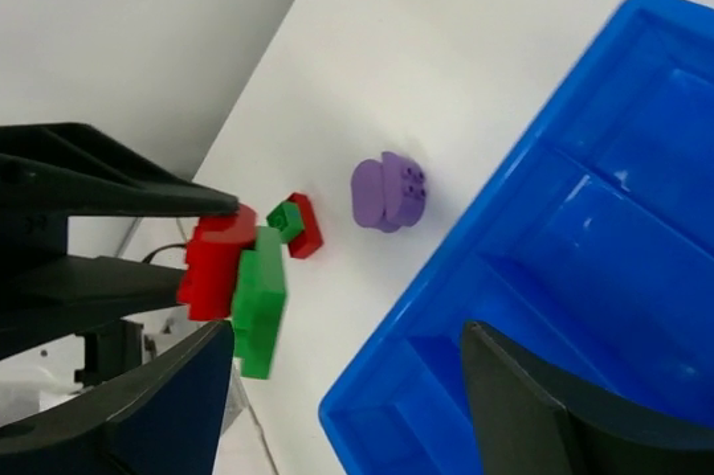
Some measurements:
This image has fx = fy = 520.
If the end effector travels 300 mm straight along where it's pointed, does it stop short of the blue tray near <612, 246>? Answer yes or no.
No

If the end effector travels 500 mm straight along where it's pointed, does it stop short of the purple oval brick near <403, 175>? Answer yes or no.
No

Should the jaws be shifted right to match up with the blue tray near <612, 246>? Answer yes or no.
Yes

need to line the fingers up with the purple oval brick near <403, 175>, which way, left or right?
right

